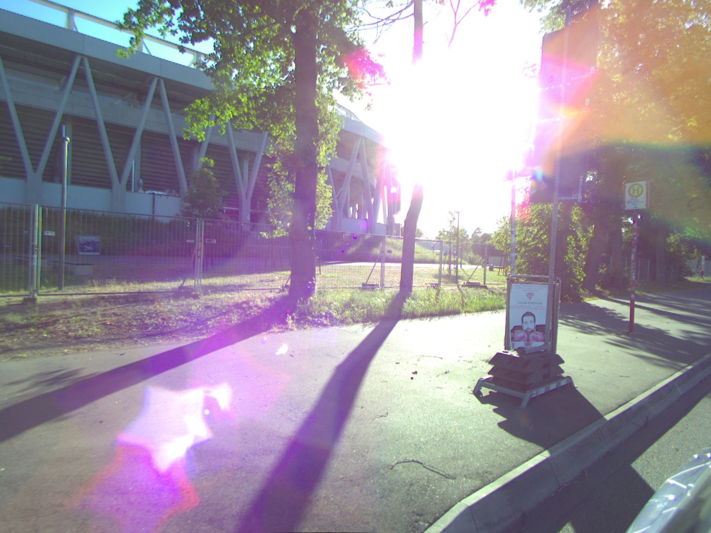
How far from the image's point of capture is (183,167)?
64465 mm

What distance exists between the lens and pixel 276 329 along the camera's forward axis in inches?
296

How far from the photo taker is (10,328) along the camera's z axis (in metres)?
6.09

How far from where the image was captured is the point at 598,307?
14.2 meters

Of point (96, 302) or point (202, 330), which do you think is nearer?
point (202, 330)

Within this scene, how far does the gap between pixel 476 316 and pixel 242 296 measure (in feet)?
18.9

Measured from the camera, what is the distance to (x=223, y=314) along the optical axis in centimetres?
828

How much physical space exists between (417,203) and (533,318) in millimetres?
7406

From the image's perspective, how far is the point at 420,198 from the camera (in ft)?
42.1

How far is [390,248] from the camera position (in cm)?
1600

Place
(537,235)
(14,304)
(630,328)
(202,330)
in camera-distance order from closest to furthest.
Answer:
(202,330) < (14,304) < (630,328) < (537,235)

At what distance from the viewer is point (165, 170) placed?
214ft

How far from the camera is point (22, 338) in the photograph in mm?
5689

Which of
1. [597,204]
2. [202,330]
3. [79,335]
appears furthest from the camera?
[597,204]

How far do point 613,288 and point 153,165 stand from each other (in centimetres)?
6139

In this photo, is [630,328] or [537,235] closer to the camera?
[630,328]

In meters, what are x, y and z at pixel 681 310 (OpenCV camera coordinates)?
(10.22, 1.32, 14.59)

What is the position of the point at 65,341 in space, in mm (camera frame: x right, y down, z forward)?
(-3949, 988, 5758)

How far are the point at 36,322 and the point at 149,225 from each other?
4265 centimetres

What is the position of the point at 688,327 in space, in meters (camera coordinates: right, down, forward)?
(7.37, 1.31, 10.34)

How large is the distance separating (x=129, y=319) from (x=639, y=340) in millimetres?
8957

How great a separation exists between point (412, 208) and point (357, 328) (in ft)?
19.2

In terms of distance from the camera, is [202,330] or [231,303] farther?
[231,303]
